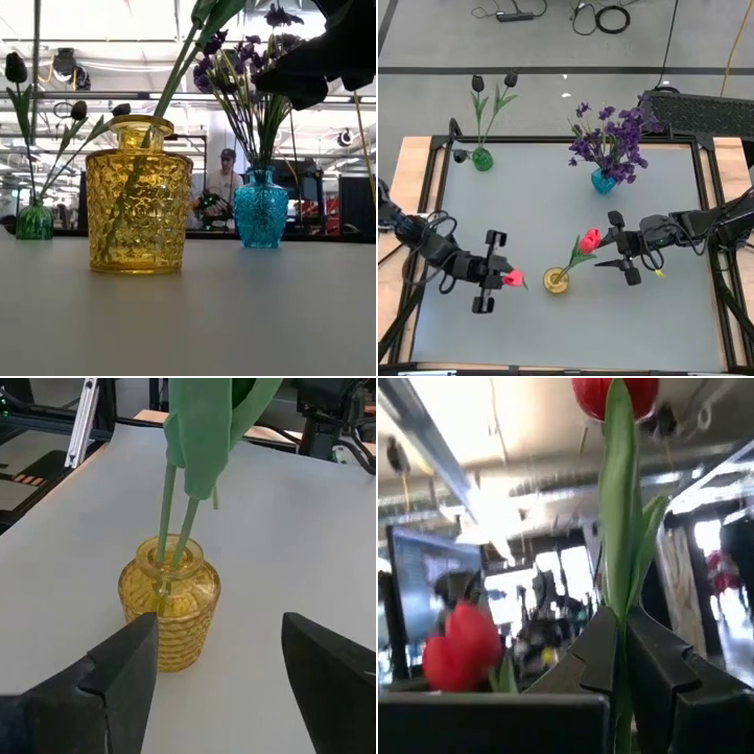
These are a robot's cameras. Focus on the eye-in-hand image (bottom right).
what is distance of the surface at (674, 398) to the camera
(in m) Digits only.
3.636
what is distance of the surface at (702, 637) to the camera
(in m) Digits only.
3.925
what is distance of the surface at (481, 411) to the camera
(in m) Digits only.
3.236
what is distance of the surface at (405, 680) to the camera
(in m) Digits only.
1.253
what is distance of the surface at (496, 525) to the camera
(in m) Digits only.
5.126
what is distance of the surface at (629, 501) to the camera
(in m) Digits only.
0.106
